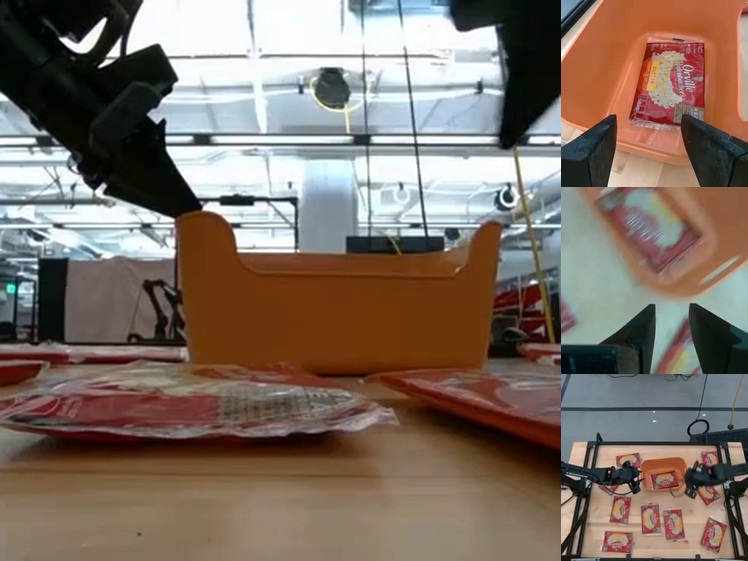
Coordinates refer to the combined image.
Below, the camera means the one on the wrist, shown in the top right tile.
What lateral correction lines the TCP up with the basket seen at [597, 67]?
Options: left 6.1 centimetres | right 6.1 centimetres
left 6.1 centimetres
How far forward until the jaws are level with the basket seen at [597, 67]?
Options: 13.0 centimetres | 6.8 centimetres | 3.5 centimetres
13.0 centimetres
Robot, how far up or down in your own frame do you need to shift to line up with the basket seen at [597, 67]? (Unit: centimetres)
Up 1.2 centimetres
